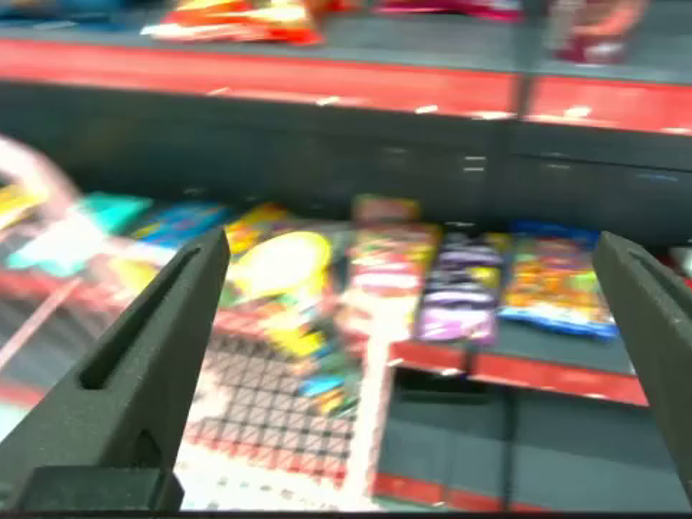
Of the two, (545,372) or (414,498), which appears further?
(414,498)

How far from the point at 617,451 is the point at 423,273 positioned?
60.9cm

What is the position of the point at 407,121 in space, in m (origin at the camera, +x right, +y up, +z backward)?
(0.105, 0.230, -0.787)

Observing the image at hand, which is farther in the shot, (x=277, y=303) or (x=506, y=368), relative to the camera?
(x=506, y=368)

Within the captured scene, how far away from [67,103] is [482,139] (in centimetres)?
79.4

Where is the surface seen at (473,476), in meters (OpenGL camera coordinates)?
(0.264, -0.447, -0.939)

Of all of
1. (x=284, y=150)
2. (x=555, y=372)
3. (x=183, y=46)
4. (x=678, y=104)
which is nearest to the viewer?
(x=678, y=104)

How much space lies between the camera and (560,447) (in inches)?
37.80

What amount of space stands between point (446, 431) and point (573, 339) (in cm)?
42.4

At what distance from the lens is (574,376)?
0.661m

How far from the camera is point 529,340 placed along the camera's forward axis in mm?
690

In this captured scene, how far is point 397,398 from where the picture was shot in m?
1.054

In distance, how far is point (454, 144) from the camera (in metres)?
0.801

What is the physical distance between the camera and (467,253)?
825 millimetres

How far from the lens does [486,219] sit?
0.884 meters

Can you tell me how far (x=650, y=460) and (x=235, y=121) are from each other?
107.6cm

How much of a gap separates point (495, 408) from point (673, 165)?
606 mm

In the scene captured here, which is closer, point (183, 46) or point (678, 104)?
point (678, 104)

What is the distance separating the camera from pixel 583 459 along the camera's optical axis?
942 mm

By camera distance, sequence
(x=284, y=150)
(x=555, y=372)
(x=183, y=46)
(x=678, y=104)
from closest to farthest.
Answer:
1. (x=678, y=104)
2. (x=183, y=46)
3. (x=555, y=372)
4. (x=284, y=150)

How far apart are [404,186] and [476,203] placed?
5.46 inches

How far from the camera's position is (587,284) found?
728mm

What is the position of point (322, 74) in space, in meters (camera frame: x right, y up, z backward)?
(-0.022, 0.184, -0.474)
